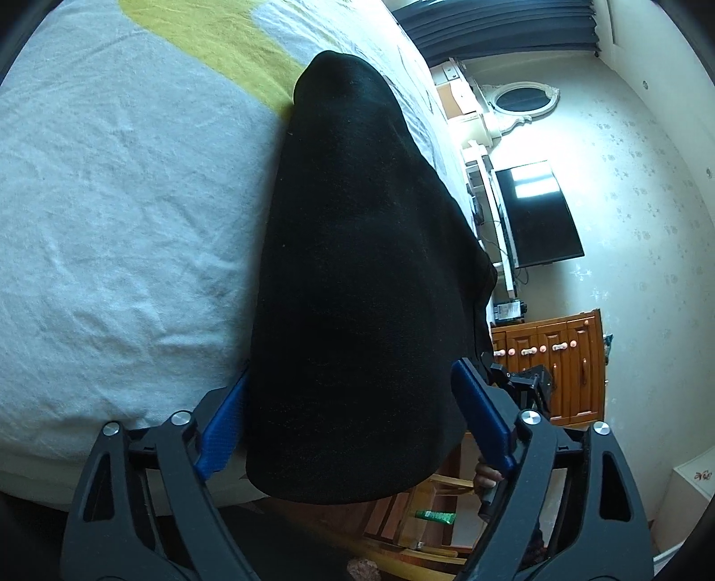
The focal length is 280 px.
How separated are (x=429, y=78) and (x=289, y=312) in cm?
144.9

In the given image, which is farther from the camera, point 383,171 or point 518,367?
point 518,367

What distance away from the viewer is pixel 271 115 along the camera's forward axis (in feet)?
0.442

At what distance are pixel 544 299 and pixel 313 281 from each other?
2045 millimetres

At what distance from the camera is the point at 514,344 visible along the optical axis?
1.368 m

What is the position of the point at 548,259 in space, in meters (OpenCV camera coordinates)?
(1.226, -0.189, 1.440)

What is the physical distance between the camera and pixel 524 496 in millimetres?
41

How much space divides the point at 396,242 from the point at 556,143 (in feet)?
8.890

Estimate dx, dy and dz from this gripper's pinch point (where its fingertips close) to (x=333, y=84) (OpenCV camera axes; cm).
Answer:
(-1.3, -15.7, 0.1)

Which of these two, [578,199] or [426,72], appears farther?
[578,199]

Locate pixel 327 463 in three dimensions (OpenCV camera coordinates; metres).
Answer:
(-0.011, 0.069, 0.093)

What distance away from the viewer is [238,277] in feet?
0.357

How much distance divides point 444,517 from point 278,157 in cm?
85.1

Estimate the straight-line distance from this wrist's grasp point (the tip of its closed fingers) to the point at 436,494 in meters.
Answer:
0.981

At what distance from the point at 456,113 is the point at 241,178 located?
2470 mm

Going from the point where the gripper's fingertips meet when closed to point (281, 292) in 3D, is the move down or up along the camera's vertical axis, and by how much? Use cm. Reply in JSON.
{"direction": "up", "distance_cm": 3.3}

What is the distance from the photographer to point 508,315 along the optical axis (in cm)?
157.2

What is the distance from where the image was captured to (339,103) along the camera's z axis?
0.417 feet

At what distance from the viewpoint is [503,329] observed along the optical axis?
56.14 inches

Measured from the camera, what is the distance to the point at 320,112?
12.4 centimetres

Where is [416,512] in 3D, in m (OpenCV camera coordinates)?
(0.177, 0.660, 0.603)

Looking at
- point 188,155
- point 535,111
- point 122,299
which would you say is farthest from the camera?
point 535,111

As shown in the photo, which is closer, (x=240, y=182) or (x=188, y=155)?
(x=188, y=155)

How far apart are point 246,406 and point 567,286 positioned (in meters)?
2.125

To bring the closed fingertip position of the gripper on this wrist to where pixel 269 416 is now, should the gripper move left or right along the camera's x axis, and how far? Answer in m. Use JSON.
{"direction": "left", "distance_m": 0.033}

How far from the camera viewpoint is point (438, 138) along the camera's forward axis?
640 millimetres

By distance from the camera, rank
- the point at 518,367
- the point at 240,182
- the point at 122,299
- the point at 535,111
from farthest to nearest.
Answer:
the point at 535,111 > the point at 518,367 > the point at 240,182 > the point at 122,299
